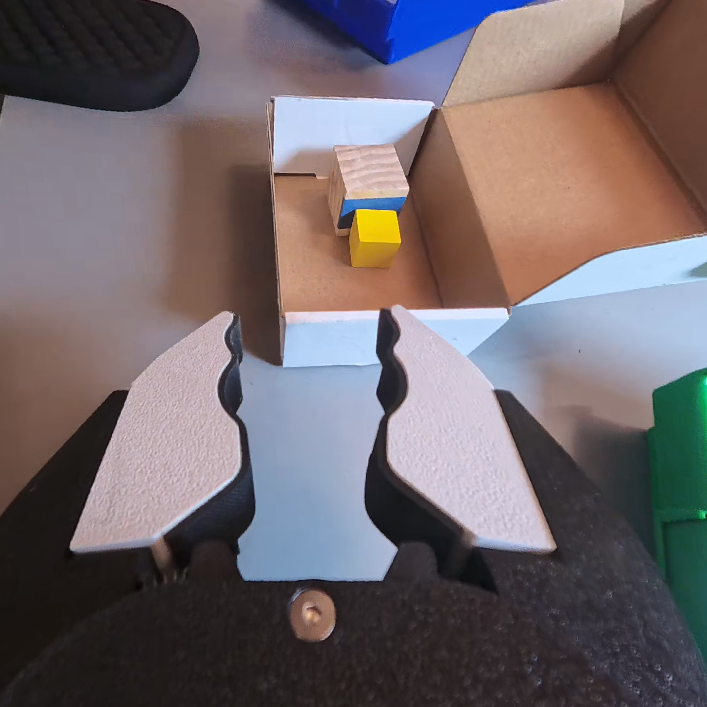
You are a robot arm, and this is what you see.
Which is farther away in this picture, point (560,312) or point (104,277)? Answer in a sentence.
Point (560,312) is farther.
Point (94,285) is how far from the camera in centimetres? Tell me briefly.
21.2 cm, roughly.
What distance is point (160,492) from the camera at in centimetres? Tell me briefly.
Depth: 6.6 cm.
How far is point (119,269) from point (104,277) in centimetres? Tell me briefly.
1.0 cm
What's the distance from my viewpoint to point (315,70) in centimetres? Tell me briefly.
Estimated at 33.0 cm.
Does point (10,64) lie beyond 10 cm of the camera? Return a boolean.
True
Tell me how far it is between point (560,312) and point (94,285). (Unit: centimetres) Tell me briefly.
Around 28.7 cm, point to point.
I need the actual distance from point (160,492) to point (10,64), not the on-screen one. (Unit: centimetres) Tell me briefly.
About 36.2 cm, straight-line.
